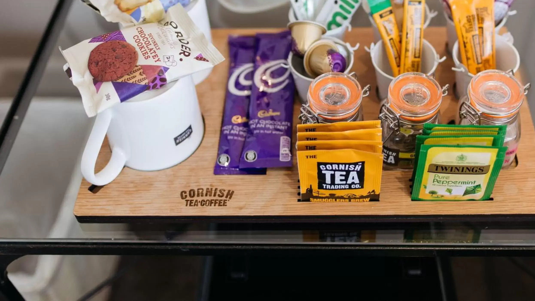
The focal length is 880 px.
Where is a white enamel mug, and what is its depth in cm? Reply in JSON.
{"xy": [146, 132], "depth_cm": 69.1}
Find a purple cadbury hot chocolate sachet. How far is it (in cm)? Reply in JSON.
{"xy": [236, 106], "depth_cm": 77.7}
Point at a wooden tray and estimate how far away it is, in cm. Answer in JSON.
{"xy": [283, 182], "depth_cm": 72.1}
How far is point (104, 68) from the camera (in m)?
0.66
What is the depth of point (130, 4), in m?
0.73
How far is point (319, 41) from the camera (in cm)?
73.3
